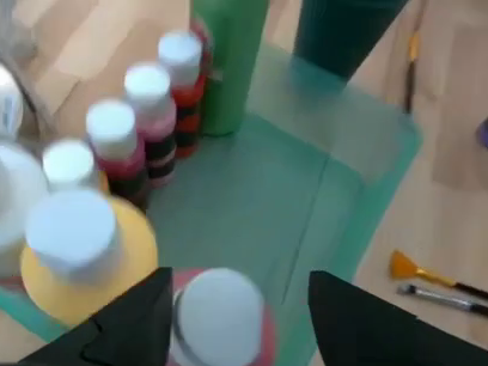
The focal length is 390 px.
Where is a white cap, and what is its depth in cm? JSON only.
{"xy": [221, 315], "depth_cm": 10.4}
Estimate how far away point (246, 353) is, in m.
0.101
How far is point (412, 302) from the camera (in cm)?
28.4
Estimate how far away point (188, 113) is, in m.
0.270
